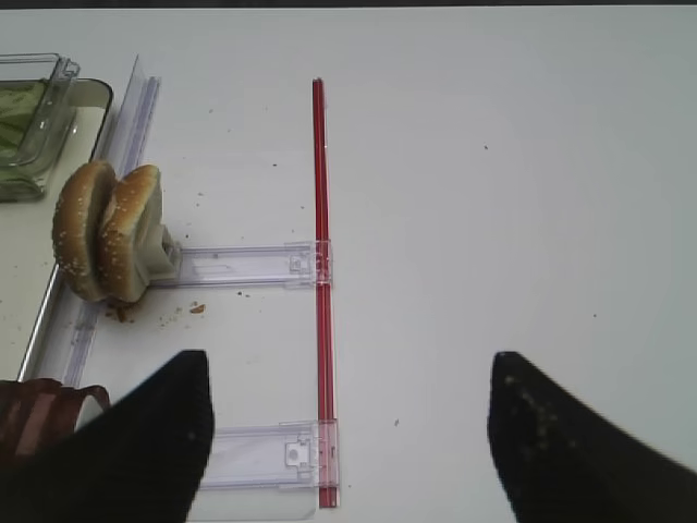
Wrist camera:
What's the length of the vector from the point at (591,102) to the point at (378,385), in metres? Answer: Roughly 0.332 metres.
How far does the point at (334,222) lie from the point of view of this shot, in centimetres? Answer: Close to 39.9 centimetres.
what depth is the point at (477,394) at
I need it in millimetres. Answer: That's 328 millimetres.
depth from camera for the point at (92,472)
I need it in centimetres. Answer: 7.2 centimetres or so.
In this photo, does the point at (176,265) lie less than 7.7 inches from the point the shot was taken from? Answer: No.
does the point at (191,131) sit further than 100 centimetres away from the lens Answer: No.
